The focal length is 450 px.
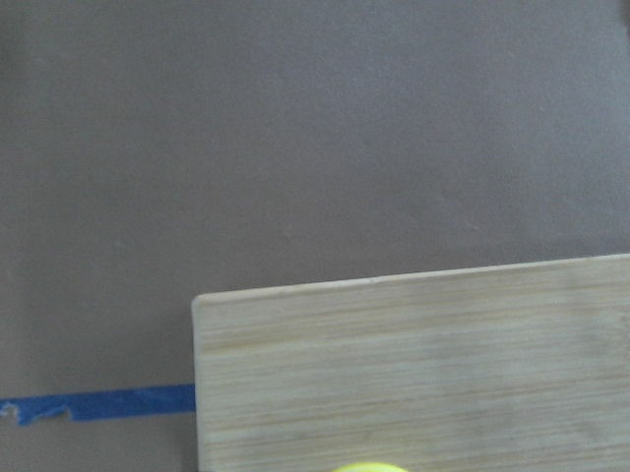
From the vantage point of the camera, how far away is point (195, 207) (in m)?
0.184

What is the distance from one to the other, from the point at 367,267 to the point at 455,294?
0.116 feet

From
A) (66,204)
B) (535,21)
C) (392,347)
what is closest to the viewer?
(392,347)

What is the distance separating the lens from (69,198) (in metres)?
0.183

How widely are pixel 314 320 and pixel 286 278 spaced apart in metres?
0.025

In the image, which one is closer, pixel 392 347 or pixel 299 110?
pixel 392 347

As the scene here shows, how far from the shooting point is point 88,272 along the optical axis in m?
0.178

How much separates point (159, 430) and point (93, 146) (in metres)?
0.116

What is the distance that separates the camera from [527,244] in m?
0.185

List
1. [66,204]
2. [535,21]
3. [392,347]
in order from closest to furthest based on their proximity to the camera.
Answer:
[392,347], [66,204], [535,21]

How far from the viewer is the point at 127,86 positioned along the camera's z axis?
0.192m

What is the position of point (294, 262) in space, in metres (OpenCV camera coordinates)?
(-0.009, 0.011, 0.181)

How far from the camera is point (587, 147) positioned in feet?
0.633

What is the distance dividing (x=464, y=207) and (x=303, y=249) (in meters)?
0.068

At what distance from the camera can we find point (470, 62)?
199 mm

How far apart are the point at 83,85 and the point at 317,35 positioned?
0.334 feet

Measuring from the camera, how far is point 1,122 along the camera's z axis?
7.39 inches

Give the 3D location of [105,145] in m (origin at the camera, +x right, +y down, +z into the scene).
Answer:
(-0.087, -0.037, 0.187)

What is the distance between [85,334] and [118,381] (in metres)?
0.022

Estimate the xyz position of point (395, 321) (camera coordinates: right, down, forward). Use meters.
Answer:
(0.028, 0.031, 0.161)

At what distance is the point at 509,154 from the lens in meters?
0.191

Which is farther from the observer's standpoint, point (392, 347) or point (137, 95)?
point (137, 95)
